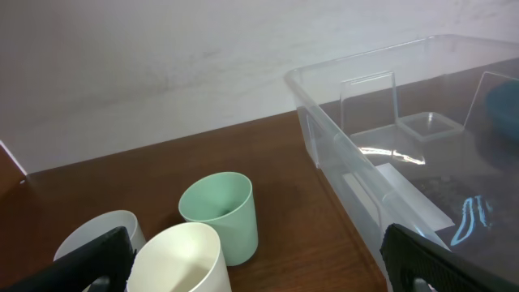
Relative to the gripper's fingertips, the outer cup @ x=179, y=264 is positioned 7.8 cm left, 14.3 cm down and 10.8 cm forward.
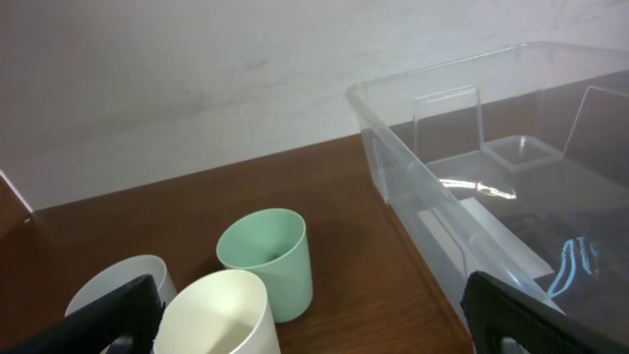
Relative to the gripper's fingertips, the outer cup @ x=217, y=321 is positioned 7.7 cm left, 14.2 cm down and 10.7 cm forward.
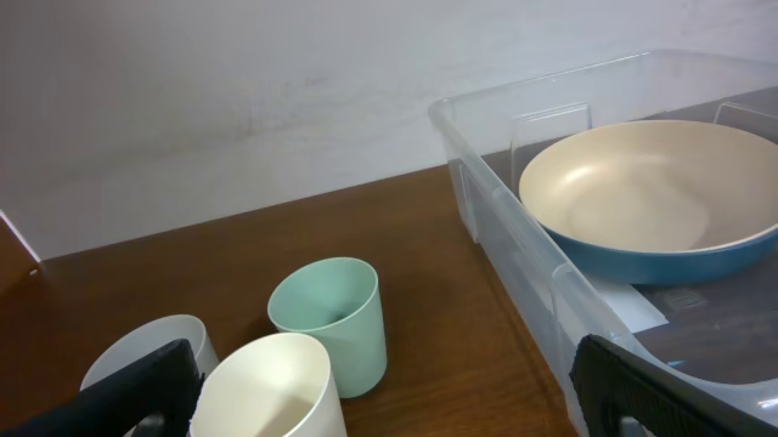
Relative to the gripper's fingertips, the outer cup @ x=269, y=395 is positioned 7.7 cm left, 14.2 cm down and 10.8 cm forward.
